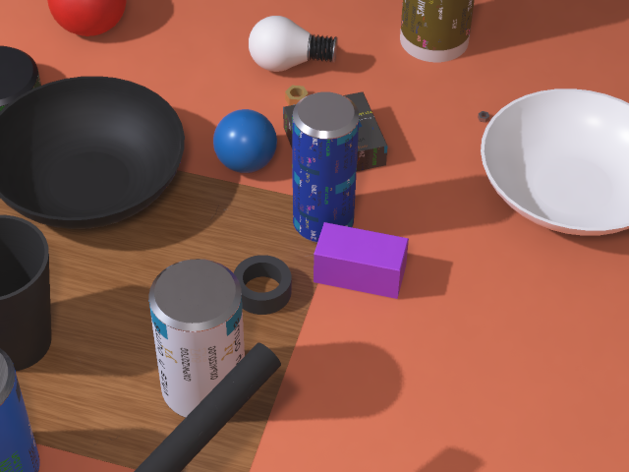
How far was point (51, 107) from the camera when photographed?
1180 mm

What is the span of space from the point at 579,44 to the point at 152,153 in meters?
0.442

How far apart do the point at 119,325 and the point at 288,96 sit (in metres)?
0.295

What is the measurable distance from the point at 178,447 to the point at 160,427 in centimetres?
16.3

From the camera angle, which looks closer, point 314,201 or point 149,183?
point 314,201

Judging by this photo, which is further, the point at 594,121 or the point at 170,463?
the point at 594,121

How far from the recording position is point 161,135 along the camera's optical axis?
1.165m

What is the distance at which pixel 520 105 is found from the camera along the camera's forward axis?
46.44 inches

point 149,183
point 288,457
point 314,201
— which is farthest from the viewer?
point 149,183

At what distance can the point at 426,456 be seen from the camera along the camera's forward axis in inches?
38.60

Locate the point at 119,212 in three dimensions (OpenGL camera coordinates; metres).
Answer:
(-0.161, 0.019, -1.073)

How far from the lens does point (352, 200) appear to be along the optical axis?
43.01 inches

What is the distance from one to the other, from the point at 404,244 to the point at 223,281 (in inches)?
7.71

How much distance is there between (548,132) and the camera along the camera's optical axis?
119.2cm

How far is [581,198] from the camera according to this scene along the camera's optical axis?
115.0 cm

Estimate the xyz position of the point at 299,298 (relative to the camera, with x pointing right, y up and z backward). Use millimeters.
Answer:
(-13, -52, -1078)

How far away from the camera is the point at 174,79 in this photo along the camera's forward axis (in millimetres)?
1252
